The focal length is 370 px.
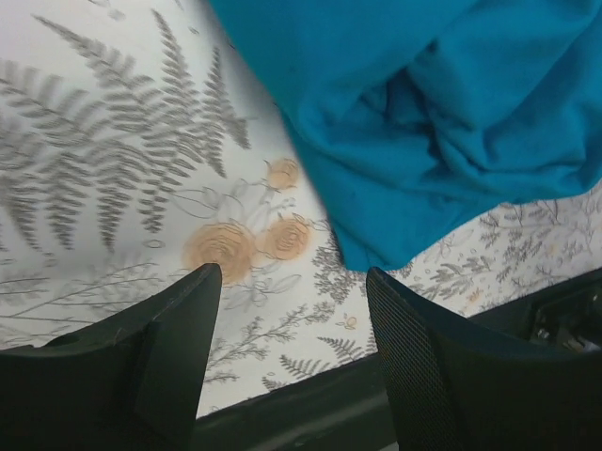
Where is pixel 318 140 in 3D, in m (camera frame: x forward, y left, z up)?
(0.165, -0.011, 0.040)

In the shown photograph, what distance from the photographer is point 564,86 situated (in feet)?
0.614

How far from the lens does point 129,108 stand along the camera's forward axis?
16.2 centimetres

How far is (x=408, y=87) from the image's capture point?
0.183 meters

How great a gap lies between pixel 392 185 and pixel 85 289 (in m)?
0.175

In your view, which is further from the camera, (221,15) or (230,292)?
(230,292)

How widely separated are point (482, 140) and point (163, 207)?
17.4 centimetres

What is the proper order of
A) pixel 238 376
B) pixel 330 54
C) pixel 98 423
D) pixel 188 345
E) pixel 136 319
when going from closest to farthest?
pixel 98 423, pixel 136 319, pixel 188 345, pixel 330 54, pixel 238 376

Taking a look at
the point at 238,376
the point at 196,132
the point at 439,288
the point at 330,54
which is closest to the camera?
the point at 330,54

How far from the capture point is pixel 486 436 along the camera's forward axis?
0.061 metres

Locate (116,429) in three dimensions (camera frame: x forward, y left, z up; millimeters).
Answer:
(69, 34, -38)

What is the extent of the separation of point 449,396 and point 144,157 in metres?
0.157

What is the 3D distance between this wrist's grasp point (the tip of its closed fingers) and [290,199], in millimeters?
71

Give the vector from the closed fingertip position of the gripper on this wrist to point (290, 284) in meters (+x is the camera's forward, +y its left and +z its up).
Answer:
(0.083, 0.001, -0.017)

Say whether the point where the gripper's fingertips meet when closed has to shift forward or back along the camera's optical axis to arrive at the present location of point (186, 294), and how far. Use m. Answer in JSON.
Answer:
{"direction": "back", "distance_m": 0.042}

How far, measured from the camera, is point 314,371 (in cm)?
27.0

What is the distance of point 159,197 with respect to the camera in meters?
0.181

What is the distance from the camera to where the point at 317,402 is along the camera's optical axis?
0.284 metres

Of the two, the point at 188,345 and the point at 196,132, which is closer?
the point at 188,345

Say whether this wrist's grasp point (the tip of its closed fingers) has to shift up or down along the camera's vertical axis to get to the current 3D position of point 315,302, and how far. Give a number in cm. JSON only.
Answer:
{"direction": "down", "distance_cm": 3.1}

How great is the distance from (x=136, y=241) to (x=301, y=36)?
123mm

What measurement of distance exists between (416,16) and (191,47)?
9.6 cm

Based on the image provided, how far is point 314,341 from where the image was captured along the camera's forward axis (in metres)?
0.260

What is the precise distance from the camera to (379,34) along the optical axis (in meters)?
0.129

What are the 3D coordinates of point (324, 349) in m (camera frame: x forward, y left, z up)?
(0.267, -0.022, -0.088)

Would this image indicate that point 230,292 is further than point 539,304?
No

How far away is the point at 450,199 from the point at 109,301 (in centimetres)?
21.7
